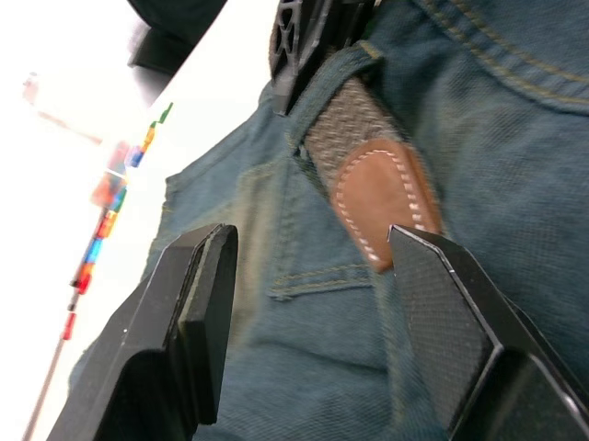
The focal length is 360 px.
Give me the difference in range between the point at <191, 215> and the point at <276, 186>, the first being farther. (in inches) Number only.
3.7
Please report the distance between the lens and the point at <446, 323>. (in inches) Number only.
2.7
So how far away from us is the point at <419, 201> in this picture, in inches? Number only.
4.3
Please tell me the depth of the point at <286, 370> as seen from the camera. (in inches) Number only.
5.5
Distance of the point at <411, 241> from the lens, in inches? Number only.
3.3
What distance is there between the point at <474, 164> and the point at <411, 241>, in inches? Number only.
1.6
